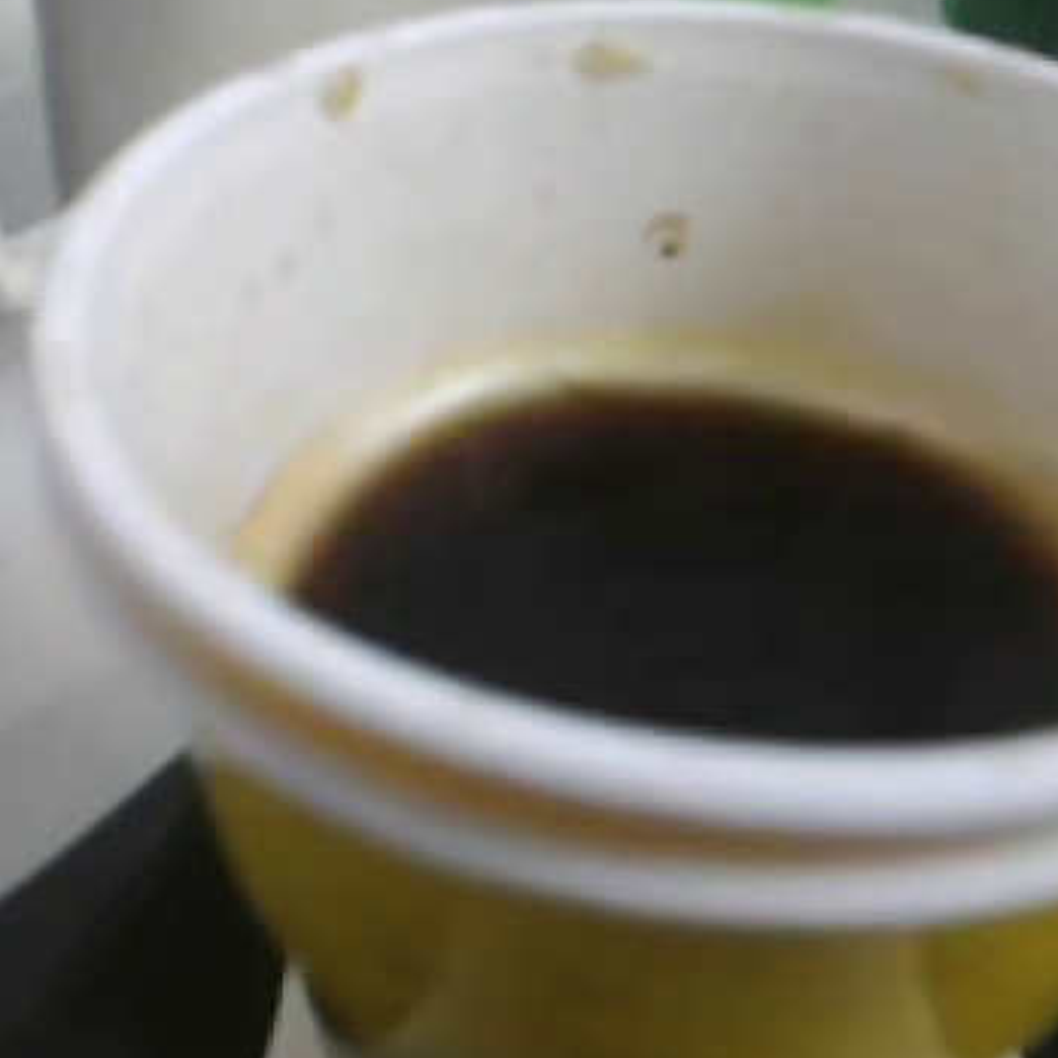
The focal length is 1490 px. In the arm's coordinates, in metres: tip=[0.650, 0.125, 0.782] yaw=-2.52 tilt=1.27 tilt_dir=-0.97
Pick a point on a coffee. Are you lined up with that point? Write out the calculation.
Coffee: at (697, 567)
Going straight down, the gripper lands at: (639, 875)
Error right in the picture ≈ 0.001 m
Error up in the picture ≈ 0.002 m
Picture right, in the arm's axes = (cos(yaw), sin(yaw)) = (cos(-2.52), sin(-2.52)) = (-0.813, -0.582)
Picture up, in the arm's axes = (-sin(yaw), cos(yaw)) = (0.582, -0.813)
Move = error right × picture right + error up × picture up = 0.001 × (-0.813, -0.582) + 0.002 × (0.582, -0.813) = (0.000, -0.002) m
Target = tip + move = (0.650, 0.125) + (0.000, -0.002) = (0.650, 0.123) m
Length of the move = √(0.000² + (-0.002)²) = 0.002 m
Lined up (within 0.02 m)? 0.002 < 0.02, so yes
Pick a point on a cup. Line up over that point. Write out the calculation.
Cup: at (667, 977)
Going straight down, the gripper lands at: (639, 875)
Error right in the picture ≈ -0.003 m
Error up in the picture ≈ -0.037 m
Picture right, in the arm's axes = (cos(yaw), sin(yaw)) = (cos(-2.52), sin(-2.52)) = (-0.813, -0.582)
Picture up, in the arm's axes = (-sin(yaw), cos(yaw)) = (0.582, -0.813)
Move = error right × picture right + error up × picture up = -0.003 × (-0.813, -0.582) + (-0.037) × (0.582, -0.813) = (-0.019, 0.032) m
Target = tip + move = (0.650, 0.125) + (-0.019, 0.032) = (0.631, 0.157) m
Length of the move = √((-0.019)² + 0.032²) = 0.037 m
Lined up before the move (within 0.02 m)? 0.037 ≥ 0.02, so no
